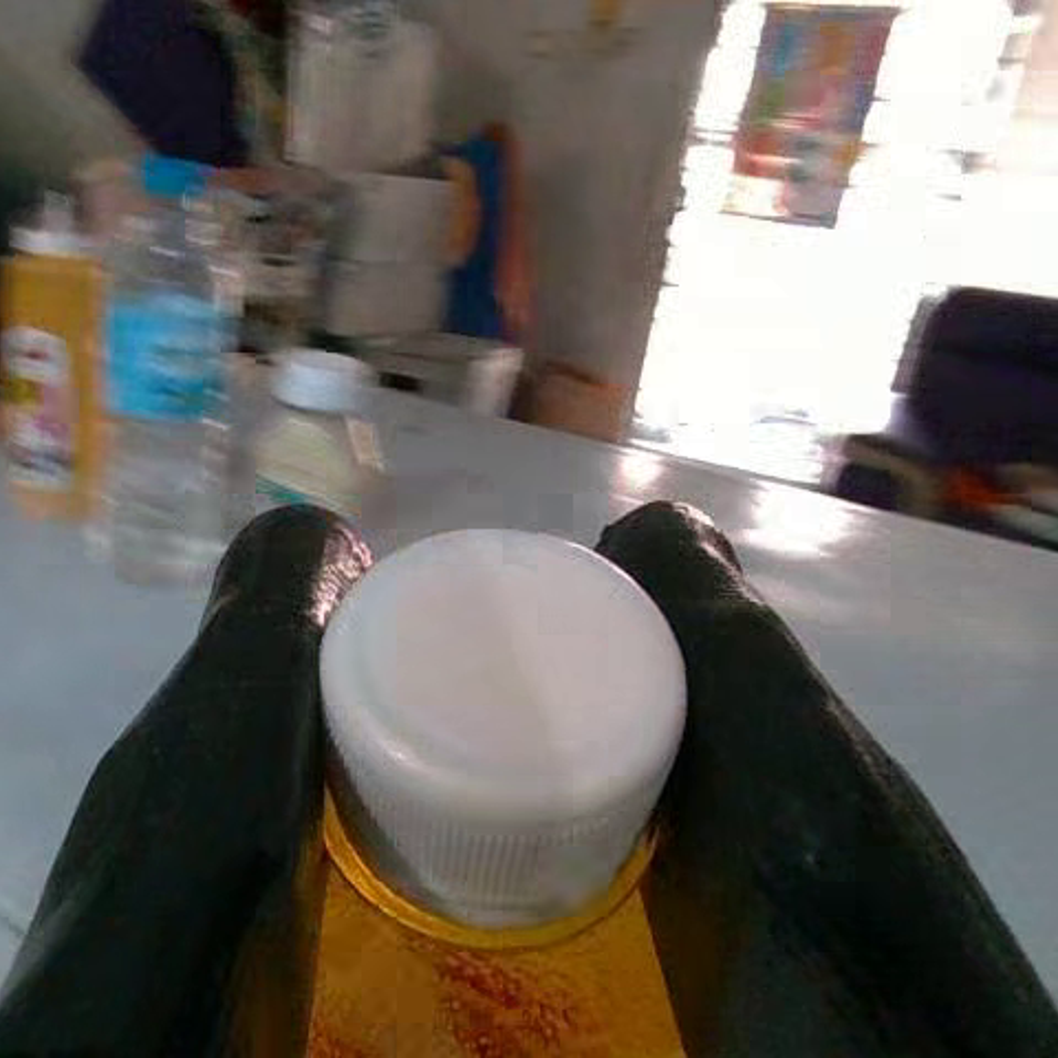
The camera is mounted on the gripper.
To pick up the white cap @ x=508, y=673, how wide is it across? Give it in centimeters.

About 2.5 cm, judging by the image.

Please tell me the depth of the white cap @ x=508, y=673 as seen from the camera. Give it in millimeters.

64 mm from the camera.

